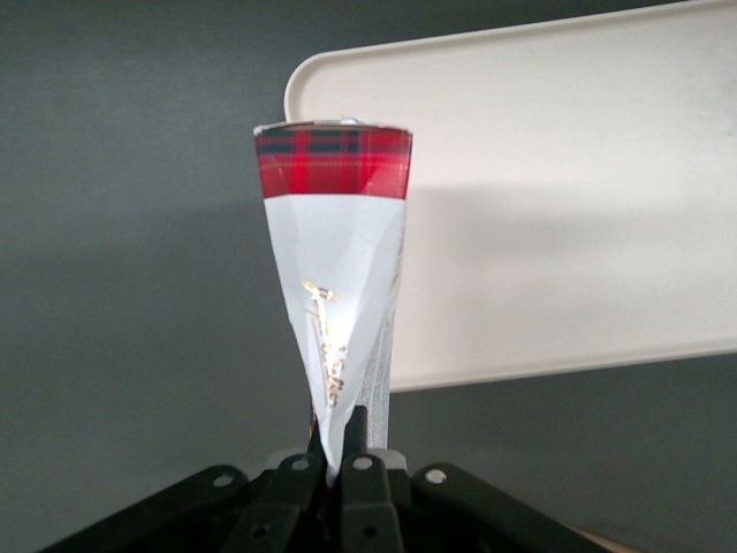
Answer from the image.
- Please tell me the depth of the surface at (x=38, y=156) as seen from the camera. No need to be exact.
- 337 mm
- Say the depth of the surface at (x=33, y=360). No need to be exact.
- 382 mm
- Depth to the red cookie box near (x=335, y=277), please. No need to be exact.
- 127 mm
